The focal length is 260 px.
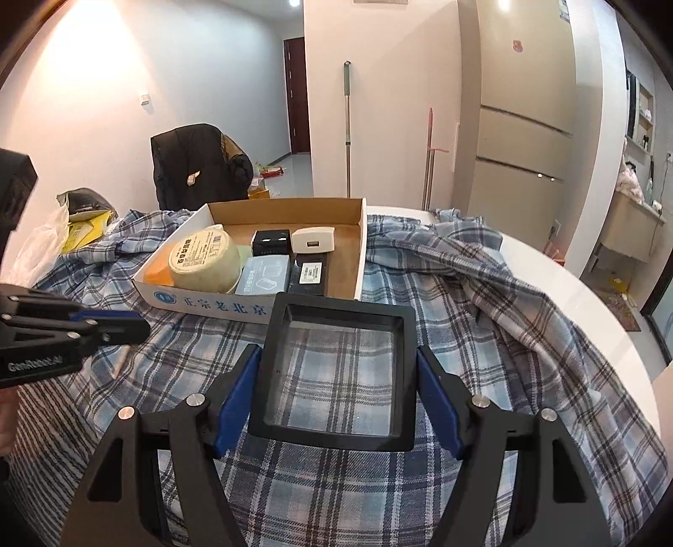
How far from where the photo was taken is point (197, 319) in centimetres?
22.6

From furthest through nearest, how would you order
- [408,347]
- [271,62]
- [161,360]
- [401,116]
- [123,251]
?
1. [271,62]
2. [401,116]
3. [123,251]
4. [161,360]
5. [408,347]

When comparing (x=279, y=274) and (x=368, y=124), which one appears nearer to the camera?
(x=279, y=274)

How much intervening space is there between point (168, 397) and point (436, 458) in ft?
0.66

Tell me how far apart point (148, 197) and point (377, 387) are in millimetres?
2174

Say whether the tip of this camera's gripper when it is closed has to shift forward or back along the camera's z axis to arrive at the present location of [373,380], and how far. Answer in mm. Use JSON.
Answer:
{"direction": "forward", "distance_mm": 49}

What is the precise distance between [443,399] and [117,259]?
0.46m

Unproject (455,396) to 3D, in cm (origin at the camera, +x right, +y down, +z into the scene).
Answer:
(4.1, 4.0, 7.6)

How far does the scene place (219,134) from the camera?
1.21m

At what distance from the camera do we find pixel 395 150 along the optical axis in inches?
56.01

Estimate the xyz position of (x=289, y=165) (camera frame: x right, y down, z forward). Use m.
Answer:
(-0.667, -1.667, 3.436)

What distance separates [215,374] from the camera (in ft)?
0.60

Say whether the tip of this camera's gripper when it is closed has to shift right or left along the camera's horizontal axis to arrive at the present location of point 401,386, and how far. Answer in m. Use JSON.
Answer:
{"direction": "right", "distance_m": 0.027}

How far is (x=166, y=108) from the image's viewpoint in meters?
1.45

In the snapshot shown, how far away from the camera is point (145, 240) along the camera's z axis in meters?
0.33

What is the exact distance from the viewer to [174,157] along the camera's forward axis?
1161mm

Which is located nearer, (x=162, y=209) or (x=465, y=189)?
(x=465, y=189)

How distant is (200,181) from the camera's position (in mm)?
1262

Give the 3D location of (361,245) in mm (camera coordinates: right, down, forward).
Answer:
(25, -33, 239)

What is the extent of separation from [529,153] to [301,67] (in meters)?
3.89

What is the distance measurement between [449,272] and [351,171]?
1510 millimetres

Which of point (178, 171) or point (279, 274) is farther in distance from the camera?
point (178, 171)

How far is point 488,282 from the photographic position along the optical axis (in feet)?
0.68

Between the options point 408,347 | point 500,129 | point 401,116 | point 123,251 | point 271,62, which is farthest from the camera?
point 271,62

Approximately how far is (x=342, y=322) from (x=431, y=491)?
0.12 meters

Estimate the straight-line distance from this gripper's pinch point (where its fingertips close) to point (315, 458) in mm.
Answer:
75

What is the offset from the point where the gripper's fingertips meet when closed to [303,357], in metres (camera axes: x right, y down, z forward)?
(-0.025, 0.023, 0.064)
